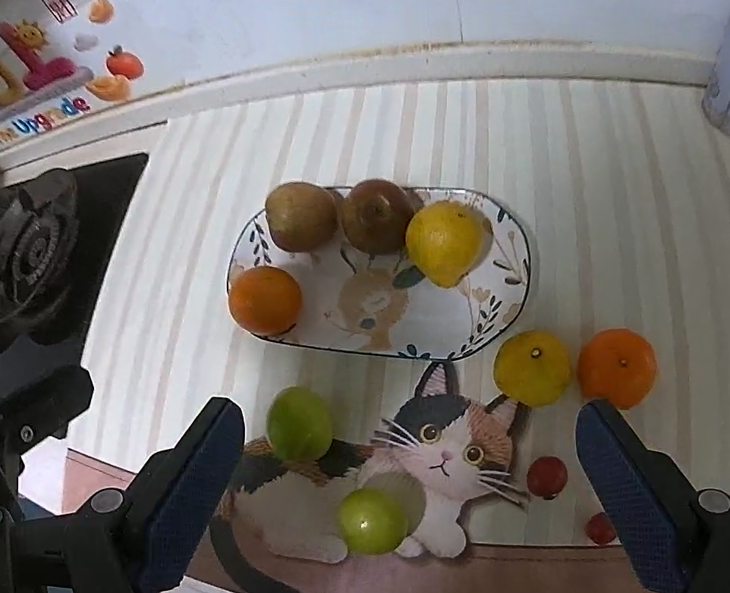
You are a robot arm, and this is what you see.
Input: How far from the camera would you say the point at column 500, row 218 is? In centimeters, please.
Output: 38.8 cm.
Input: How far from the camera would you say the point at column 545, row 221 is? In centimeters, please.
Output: 40.4 cm.
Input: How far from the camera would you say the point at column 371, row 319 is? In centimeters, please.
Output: 40.6 cm.
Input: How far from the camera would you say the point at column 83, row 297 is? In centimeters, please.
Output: 52.8 cm.
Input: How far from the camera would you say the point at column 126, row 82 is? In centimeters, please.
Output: 56.0 cm.
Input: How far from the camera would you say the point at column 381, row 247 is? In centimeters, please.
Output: 39.4 cm.
